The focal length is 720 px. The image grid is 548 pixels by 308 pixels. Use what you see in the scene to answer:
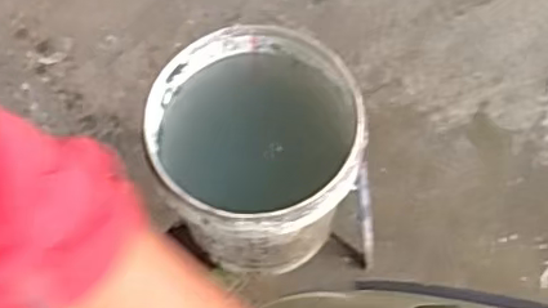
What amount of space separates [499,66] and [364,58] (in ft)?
1.27

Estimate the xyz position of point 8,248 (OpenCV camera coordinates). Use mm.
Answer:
(-122, 43, 322)

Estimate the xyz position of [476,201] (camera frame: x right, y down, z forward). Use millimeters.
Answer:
(526, 127, 1907)

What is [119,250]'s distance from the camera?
14.15 inches

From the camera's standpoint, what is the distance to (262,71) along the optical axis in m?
1.13

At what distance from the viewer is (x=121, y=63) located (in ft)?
6.65

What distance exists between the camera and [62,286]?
0.34m

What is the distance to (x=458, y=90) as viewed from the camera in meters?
2.06

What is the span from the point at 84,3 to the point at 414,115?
1049 mm

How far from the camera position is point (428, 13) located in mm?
2197

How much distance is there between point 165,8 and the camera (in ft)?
7.18

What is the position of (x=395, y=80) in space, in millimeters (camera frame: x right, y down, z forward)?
(340, -206, 2073)

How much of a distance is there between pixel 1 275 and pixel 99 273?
48 millimetres

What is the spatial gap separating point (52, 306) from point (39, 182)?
0.207ft

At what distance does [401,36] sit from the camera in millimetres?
2147

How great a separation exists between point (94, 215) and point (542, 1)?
2133 millimetres

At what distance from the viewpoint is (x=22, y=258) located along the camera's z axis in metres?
0.33

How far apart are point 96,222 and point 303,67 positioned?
2.599 ft
